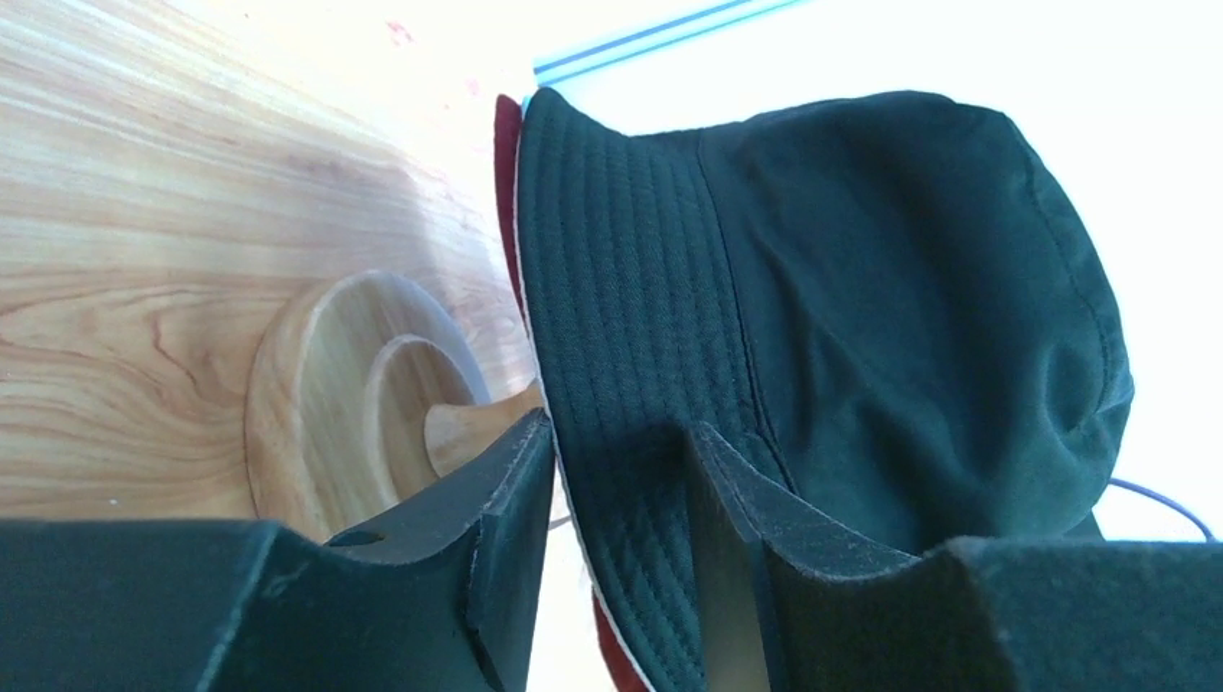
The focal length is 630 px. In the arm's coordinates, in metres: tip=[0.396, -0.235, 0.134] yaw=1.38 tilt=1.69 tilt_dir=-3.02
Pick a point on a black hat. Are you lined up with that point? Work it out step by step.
Black hat: at (817, 284)
Where the gripper would land if lowered straight down: (619, 429)
Error right in the picture: about 0.003 m
Error up in the picture: about 0.045 m
Picture right, in the arm's axes = (cos(yaw), sin(yaw)) = (cos(1.38), sin(1.38)) = (0.190, 0.982)
Picture up, in the arm's axes = (-sin(yaw), cos(yaw)) = (-0.982, 0.190)
Move = error right * picture right + error up * picture up = 0.003 * (0.190, 0.982) + 0.045 * (-0.982, 0.190) = (-0.044, 0.011) m
Target = tip + move = (0.396, -0.235) + (-0.044, 0.011) = (0.352, -0.224) m
Length of the move = sqrt((-0.044)^2 + 0.011^2) = 0.045 m
Lined up (within 0.02 m)? 0.045 >= 0.02, so no
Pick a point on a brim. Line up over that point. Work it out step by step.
Brim: at (635, 327)
Where the gripper would land if lowered straight down: (619, 429)
Error right in the picture: about -0.016 m (measured parallel to the ground, though from here the point appears right of the landing spot)
Error up in the picture: about 0.017 m
Picture right, in the arm's axes = (cos(yaw), sin(yaw)) = (cos(1.38), sin(1.38)) = (0.190, 0.982)
Picture up, in the arm's axes = (-sin(yaw), cos(yaw)) = (-0.982, 0.190)
Move = error right * picture right + error up * picture up = -0.016 * (0.190, 0.982) + 0.017 * (-0.982, 0.190) = (-0.020, -0.012) m
Target = tip + move = (0.396, -0.235) + (-0.020, -0.012) = (0.376, -0.247) m
Length of the move = sqrt((-0.020)^2 + (-0.012)^2) = 0.023 m
Lined up before moving (within 0.02 m)? 0.023 >= 0.02, so no
